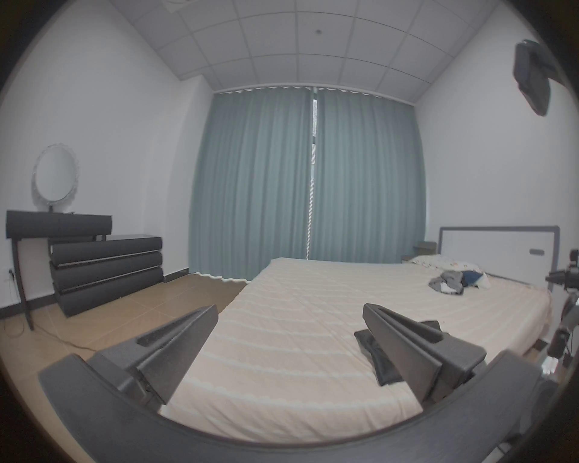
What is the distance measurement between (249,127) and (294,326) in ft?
7.709

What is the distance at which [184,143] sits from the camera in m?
1.642

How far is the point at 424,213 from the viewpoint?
5.818 feet

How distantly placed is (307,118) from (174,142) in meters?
1.754

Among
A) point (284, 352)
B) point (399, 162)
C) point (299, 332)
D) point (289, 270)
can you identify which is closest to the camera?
point (284, 352)

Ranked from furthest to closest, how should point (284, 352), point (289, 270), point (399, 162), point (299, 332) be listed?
point (399, 162) > point (289, 270) > point (299, 332) > point (284, 352)

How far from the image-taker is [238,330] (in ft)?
1.327

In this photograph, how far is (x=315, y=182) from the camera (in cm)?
185.2

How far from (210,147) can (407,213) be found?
2.896m

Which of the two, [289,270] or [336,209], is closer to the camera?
[289,270]

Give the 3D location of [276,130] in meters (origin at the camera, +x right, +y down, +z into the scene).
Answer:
(-0.154, -1.359, 1.882)

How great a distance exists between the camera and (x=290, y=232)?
1887 millimetres

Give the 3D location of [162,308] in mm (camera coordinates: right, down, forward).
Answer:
(-1067, 652, 1020)

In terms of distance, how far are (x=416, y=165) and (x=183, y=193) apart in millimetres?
3261

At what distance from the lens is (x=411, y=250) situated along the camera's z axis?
1.824 m

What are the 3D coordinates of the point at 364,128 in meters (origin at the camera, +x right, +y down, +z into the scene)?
(1.059, -1.437, 1.803)

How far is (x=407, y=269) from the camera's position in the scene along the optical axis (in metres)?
1.227

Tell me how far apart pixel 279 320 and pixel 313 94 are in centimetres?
272.8

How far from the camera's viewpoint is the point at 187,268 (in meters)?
1.954

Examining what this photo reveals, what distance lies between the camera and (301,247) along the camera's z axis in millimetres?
1877

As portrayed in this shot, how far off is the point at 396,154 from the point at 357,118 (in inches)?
29.32

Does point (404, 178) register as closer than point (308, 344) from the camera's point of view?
No

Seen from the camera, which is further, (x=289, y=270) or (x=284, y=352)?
(x=289, y=270)
